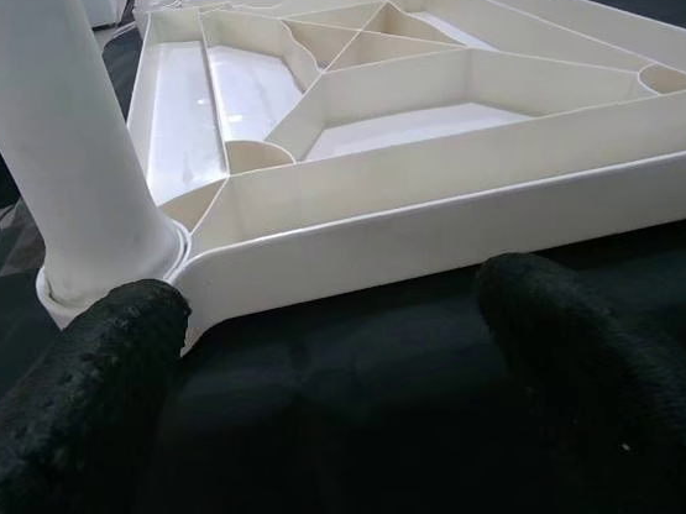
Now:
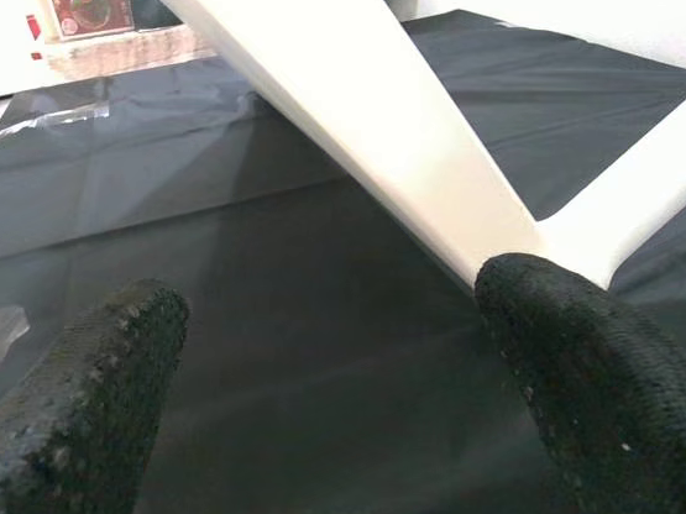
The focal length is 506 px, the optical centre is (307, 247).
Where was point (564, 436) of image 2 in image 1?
on the gripper
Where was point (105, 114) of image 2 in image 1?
hidden
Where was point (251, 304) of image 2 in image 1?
hidden
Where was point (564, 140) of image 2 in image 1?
out of view
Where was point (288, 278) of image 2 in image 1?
hidden
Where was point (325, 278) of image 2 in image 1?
hidden
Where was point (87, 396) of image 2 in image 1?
on the gripper
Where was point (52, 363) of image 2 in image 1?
on the gripper
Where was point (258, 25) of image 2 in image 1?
out of view
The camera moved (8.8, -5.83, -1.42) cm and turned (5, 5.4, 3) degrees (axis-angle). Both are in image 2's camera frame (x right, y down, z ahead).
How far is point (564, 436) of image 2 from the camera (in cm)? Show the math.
Same point in image 1: it moves with the camera, so can't triangulate
Depth by eye: about 7.5 cm
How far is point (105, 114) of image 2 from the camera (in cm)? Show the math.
Same point in image 1: hidden, so can't triangulate
Depth by eye: about 66.8 cm
